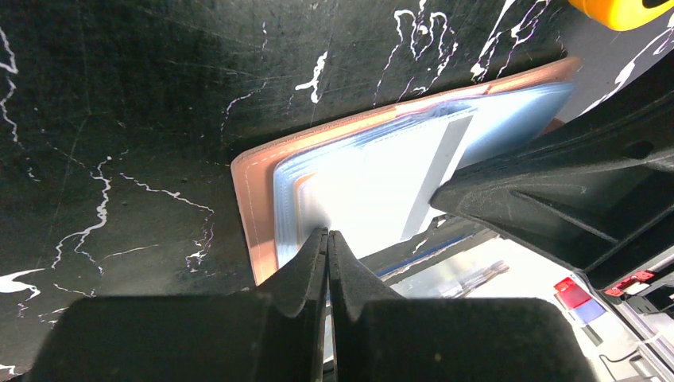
### Along the viewing direction, how far away is the spot at x=41, y=66?
A. 3 centimetres
B. 12 centimetres
C. 6 centimetres
D. 2 centimetres
C

### How far is the spot at x=439, y=79 away from the spot at x=449, y=23? Roughly is fine.
2 centimetres

### Straight-line distance, the spot at x=629, y=148 to the spot at x=100, y=100?
A. 34 centimetres
B. 17 centimetres
C. 65 centimetres
B

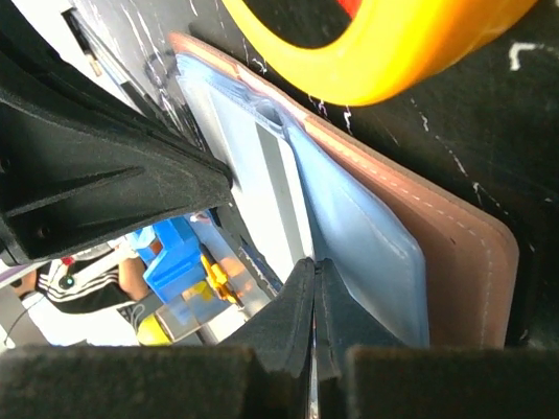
### Along the viewing direction, how far away is the spot at x=76, y=0?
A. 45 centimetres
B. 31 centimetres
A

### How far is the spot at x=474, y=53 away from the spot at x=77, y=62?
A. 72 centimetres
B. 47 centimetres
A

### Straight-line distance, the spot at x=3, y=245 to the spot at x=498, y=66?
A. 18 centimetres
B. 113 centimetres
C. 61 centimetres
D. 33 centimetres
A

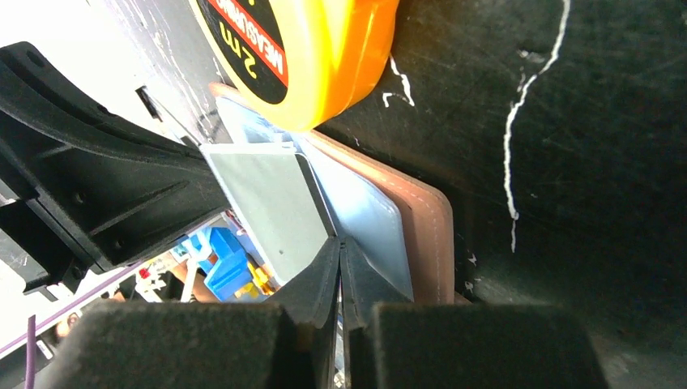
### Along the viewing direction, how far away is the spot at x=535, y=124?
A. 3 centimetres
B. 6 centimetres
B

### How far is the spot at x=663, y=82 away from the spot at x=521, y=156?
A. 2 centimetres
B. 1 centimetre
A

### Straight-line distance, the spot at x=475, y=228 to the spot at x=414, y=98?
A. 13 centimetres
B. 7 centimetres
C. 25 centimetres
D. 3 centimetres
D

